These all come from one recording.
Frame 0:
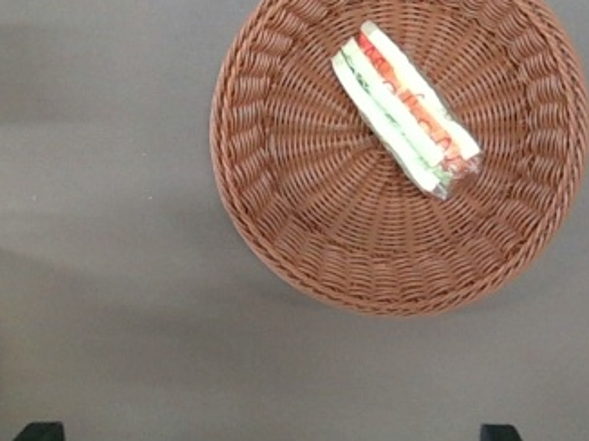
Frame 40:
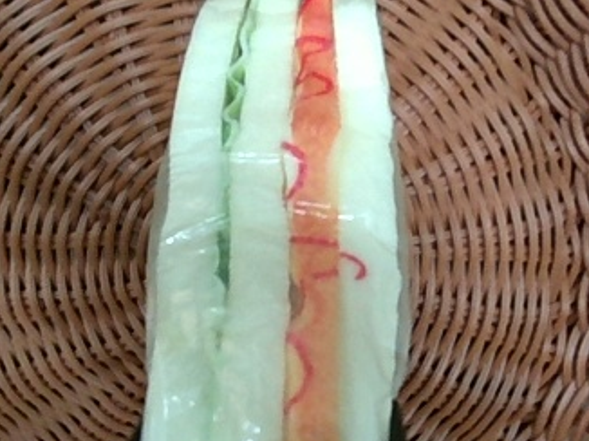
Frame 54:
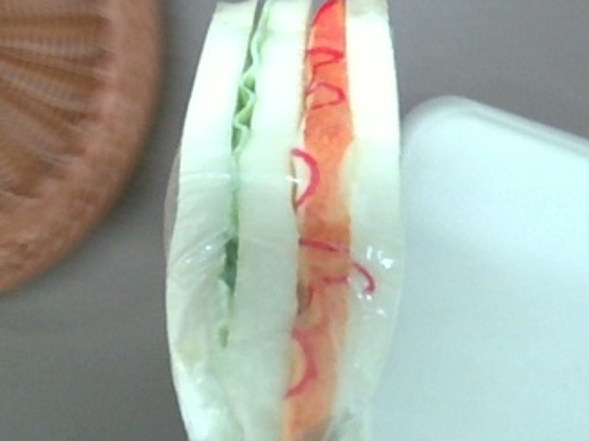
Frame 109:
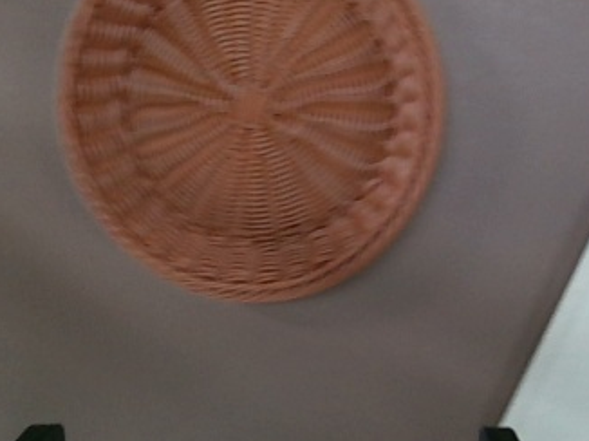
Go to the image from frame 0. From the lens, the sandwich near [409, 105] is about 0.497 meters away.
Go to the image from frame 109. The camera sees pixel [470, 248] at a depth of 0.552 meters.
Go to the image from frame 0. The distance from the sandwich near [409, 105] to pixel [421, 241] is 0.144 meters.
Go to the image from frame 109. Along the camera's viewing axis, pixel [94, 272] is 0.623 meters out.
